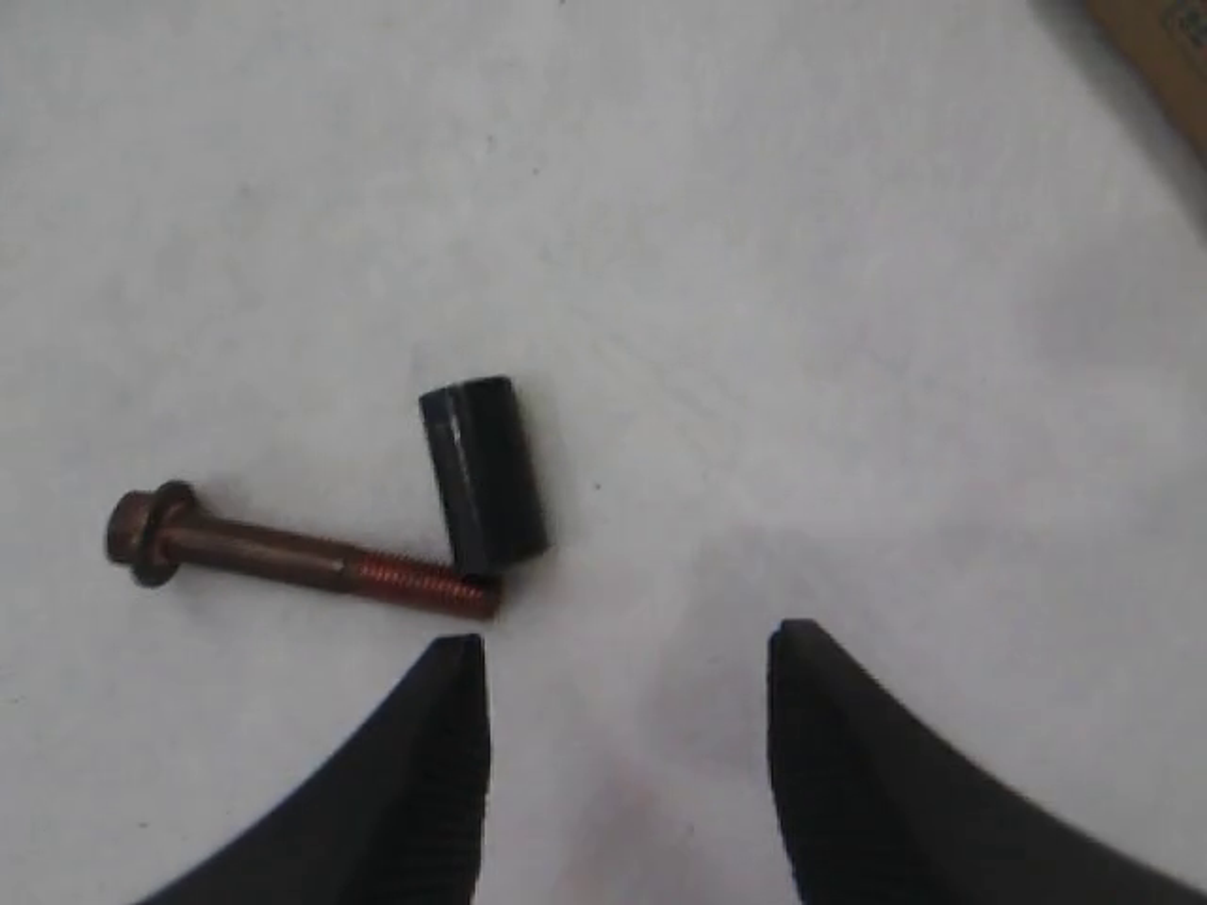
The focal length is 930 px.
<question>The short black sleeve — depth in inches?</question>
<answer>approximately 6.4 inches</answer>
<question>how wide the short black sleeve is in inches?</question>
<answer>approximately 0.7 inches</answer>
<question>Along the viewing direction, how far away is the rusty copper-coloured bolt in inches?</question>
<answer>approximately 6.8 inches</answer>
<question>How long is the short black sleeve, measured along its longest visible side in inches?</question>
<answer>approximately 1.3 inches</answer>
